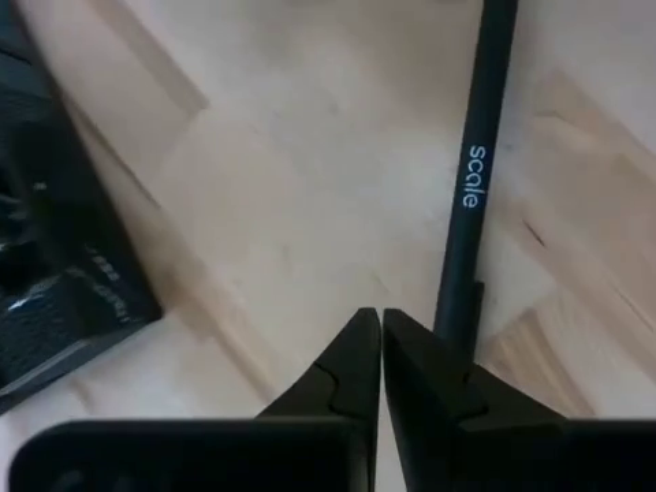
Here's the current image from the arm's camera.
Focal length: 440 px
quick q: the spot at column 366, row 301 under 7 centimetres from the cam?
No

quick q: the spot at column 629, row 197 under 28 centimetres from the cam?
Yes

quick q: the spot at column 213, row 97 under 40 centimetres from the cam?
Yes

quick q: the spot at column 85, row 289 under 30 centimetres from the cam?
Yes

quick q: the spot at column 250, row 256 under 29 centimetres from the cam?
Yes

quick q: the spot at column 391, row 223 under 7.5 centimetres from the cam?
No

